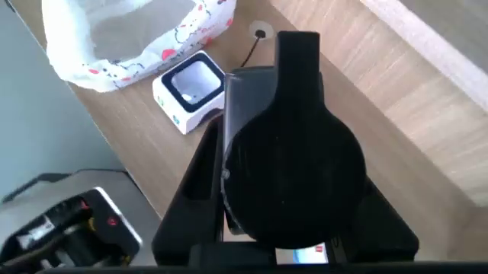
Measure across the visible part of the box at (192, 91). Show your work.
Actual span ≈ 12.1 cm
Edges: (164, 110), (223, 71)
Span in the image = sqrt((223 - 164)^2 + (110 - 71)^2) = 71 px
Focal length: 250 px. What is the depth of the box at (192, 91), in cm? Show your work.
Distance from the camera = focal length * actual span / span in the image = 250 * 12.1 / 71 = 42.6 cm
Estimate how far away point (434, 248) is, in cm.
44.5
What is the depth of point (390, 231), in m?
0.072
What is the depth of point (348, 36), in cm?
49.8
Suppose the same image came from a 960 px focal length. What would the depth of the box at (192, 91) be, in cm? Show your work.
Distance from the camera = focal length * actual span / span in the image = 960 * 12.1 / 71 = 163.6 cm
